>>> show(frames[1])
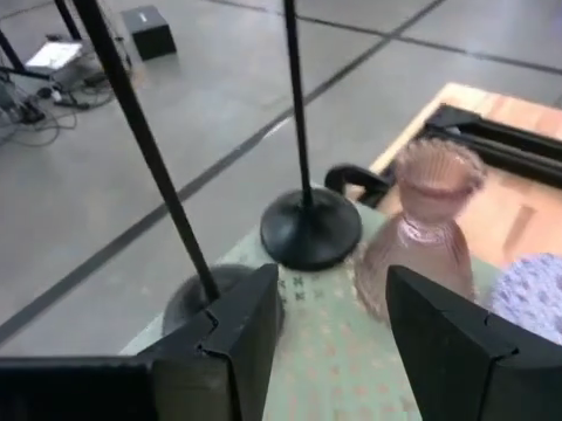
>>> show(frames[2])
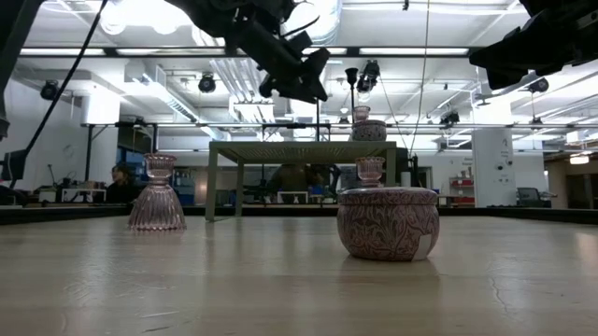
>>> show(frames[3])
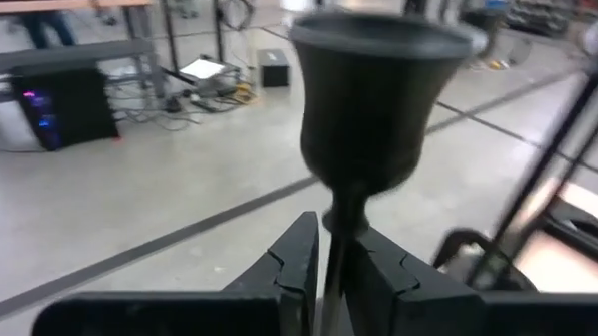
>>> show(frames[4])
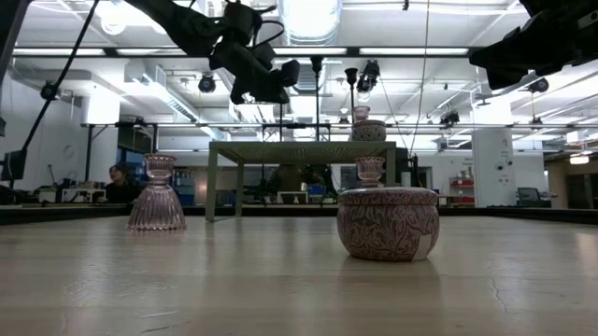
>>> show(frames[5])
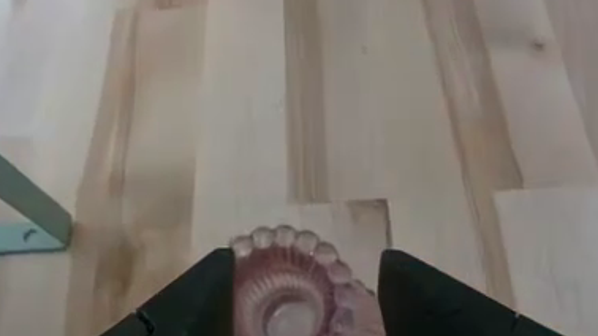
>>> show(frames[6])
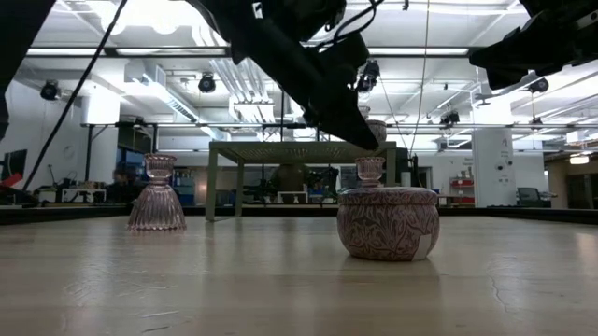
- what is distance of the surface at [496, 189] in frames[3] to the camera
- About 1.89 metres.
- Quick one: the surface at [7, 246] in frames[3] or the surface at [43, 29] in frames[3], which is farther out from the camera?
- The surface at [43, 29] in frames[3].
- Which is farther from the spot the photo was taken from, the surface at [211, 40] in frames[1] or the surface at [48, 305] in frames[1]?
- The surface at [211, 40] in frames[1].
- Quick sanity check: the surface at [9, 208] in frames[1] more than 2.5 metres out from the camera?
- No.
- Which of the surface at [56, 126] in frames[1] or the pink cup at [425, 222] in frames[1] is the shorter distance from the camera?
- The pink cup at [425, 222] in frames[1].
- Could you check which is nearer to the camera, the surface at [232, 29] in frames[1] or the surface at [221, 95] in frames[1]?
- The surface at [221, 95] in frames[1].
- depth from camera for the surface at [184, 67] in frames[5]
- About 0.29 metres.
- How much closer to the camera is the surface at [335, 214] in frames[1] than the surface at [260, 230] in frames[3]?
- 1.23 metres.
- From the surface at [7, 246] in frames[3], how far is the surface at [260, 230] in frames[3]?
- About 1.12 metres.
